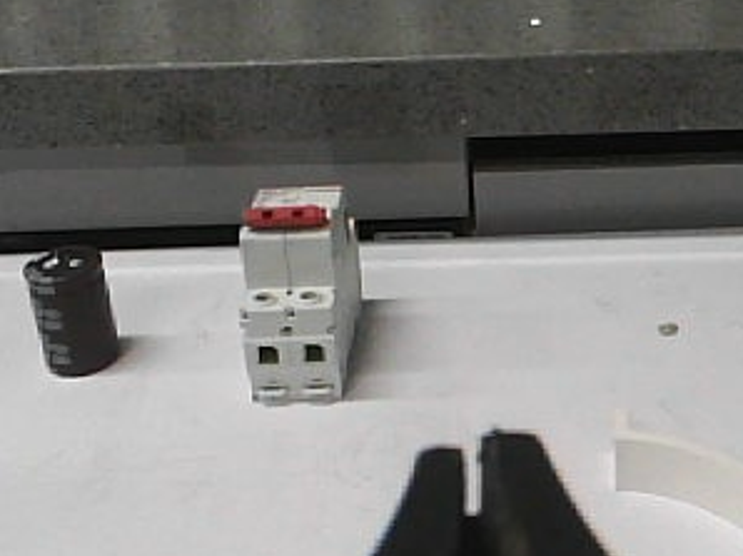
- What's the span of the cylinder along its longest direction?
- 2.1 inches.
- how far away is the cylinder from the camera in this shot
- 19.1 inches.
